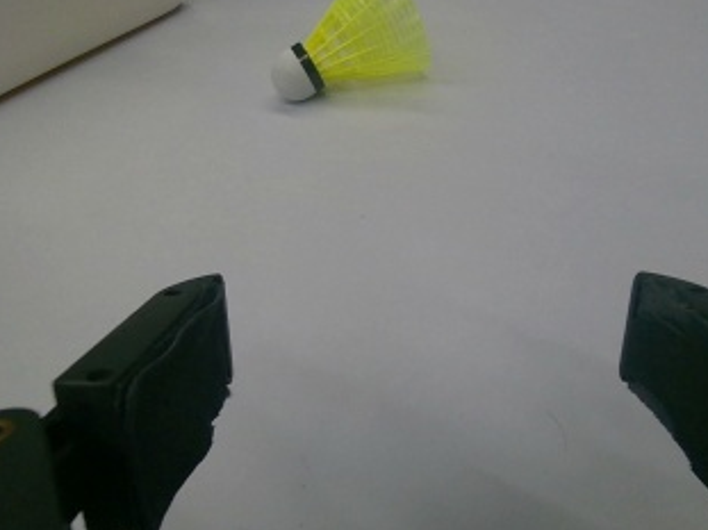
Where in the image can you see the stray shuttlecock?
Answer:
[358, 46]
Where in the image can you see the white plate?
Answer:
I don't see any white plate in this image.
